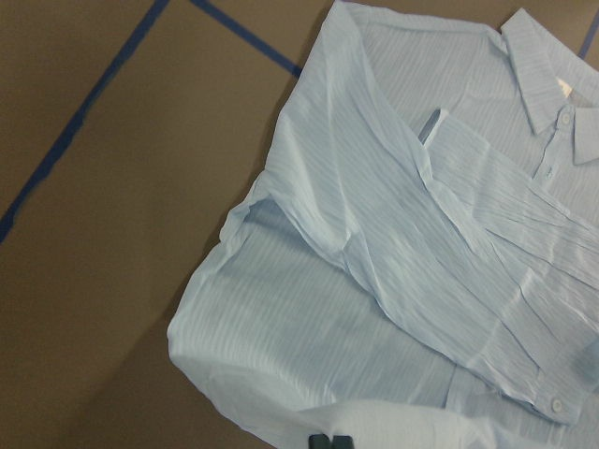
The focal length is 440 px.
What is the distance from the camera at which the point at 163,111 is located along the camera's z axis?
36.7 centimetres

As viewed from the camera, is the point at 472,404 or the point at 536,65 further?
the point at 536,65

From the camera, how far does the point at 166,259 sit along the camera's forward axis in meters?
0.358

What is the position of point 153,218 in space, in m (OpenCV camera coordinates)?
(-0.120, -0.007, 0.358)

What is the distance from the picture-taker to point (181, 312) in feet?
1.172

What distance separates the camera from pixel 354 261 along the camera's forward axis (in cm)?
40.6

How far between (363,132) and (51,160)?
0.269 metres

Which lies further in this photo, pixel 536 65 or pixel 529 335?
pixel 536 65

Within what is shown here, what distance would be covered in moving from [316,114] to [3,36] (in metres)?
0.259

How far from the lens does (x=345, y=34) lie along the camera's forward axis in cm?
42.0

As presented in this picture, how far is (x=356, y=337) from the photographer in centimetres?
39.8

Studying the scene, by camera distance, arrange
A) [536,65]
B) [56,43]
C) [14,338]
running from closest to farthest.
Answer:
[14,338], [56,43], [536,65]

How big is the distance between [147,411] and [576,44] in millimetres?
591

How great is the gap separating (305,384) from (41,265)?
0.770 feet

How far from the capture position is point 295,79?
0.403m

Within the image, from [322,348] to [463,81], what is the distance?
1.008ft

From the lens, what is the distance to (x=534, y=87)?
48.1 cm

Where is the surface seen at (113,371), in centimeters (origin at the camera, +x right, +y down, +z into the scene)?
(-14.6, 11.4, 34.1)

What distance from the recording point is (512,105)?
470mm

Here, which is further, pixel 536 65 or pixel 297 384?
pixel 536 65

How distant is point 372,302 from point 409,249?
6.5 centimetres

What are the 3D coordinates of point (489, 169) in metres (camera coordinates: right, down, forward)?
(0.196, -0.060, 0.453)

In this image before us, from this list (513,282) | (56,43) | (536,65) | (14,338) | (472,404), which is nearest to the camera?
(14,338)
